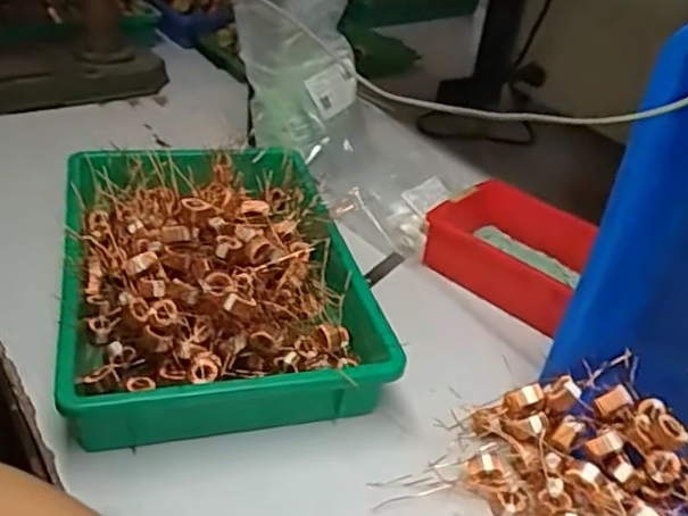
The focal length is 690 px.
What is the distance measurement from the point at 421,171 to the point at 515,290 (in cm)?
27.5

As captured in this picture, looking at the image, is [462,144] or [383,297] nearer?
[383,297]

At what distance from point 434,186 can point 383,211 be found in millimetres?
79

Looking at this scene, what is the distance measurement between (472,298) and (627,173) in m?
0.271

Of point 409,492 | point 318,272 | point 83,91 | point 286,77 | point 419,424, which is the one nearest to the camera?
point 409,492

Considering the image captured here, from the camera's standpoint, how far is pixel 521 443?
498 millimetres

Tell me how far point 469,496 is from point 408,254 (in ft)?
1.001

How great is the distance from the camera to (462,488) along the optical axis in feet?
1.594

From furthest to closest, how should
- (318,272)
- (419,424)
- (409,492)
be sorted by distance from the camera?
(318,272) > (419,424) > (409,492)

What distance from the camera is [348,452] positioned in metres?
0.514

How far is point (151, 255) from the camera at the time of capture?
0.545 metres

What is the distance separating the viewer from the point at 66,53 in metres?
1.002

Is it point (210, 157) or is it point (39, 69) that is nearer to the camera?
point (210, 157)

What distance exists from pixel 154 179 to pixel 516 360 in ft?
1.288

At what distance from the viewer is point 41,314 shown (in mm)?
861

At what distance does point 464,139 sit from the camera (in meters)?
1.010

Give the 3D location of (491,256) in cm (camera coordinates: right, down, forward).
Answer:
(14.9, -0.2, 69.0)

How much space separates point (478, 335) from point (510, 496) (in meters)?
0.222

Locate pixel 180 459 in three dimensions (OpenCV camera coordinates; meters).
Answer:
(-0.118, 0.146, 0.495)

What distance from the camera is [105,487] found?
1.557 feet

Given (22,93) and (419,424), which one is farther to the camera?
(22,93)

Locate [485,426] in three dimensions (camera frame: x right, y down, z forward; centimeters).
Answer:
(10.8, 13.0, 52.7)

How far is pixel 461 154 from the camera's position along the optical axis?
1030 mm
